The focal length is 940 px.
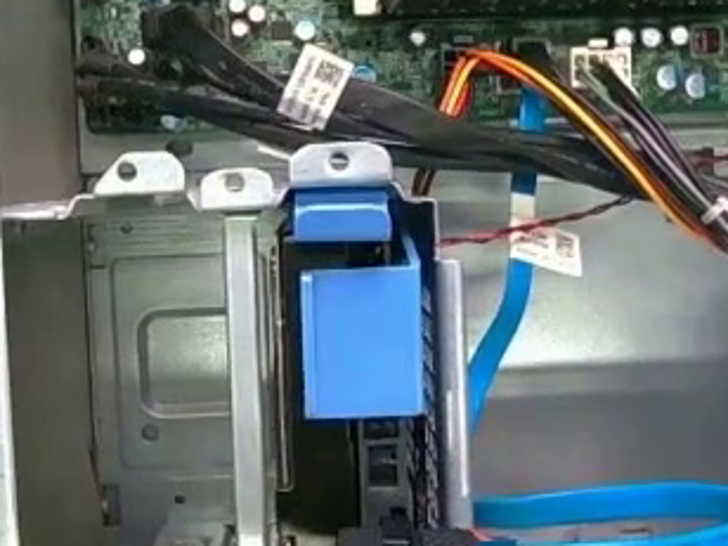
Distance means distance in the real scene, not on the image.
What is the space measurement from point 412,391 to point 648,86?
180 mm

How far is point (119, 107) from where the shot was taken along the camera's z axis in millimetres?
286

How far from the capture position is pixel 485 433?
1.085ft

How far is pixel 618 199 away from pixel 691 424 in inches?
4.19

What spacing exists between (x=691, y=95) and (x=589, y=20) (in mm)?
40

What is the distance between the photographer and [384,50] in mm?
294

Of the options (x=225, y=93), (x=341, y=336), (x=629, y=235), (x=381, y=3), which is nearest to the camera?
(x=341, y=336)

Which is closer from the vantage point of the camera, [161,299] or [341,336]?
[341,336]

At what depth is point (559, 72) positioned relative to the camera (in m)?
0.28

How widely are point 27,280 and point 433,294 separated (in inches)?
4.60

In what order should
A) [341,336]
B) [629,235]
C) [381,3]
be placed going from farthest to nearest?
[629,235]
[381,3]
[341,336]

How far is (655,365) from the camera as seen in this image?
13.05 inches

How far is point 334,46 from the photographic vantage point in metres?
0.29

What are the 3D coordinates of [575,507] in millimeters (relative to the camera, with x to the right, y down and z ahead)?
(40, 44, 181)

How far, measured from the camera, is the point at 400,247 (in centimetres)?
17.2

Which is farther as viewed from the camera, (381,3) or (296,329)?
(381,3)

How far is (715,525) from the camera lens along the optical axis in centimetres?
17.8

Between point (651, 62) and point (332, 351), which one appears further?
point (651, 62)

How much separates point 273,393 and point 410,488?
0.03 meters

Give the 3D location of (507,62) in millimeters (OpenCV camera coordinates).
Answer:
(40, -60, 264)

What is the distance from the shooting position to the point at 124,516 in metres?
0.32

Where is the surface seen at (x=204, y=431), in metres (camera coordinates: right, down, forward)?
(-0.054, 0.053, 0.319)

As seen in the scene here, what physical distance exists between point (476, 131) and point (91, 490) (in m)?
0.17
